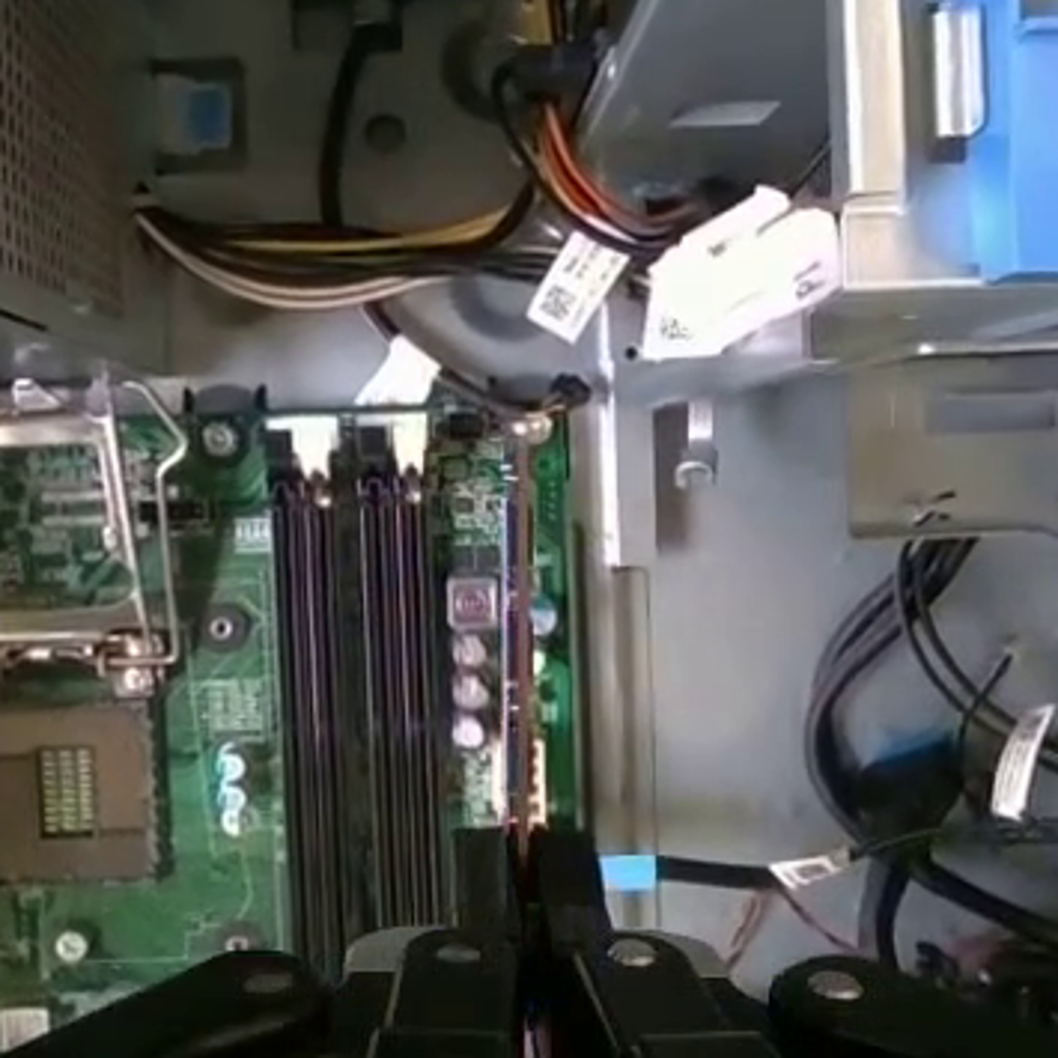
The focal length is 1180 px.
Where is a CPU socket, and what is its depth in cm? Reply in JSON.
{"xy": [73, 800], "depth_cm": 27.2}
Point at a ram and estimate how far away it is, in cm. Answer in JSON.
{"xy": [508, 651], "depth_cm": 26.0}
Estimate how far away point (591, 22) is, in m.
0.21
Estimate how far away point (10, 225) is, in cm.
17.3
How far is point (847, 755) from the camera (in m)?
0.29
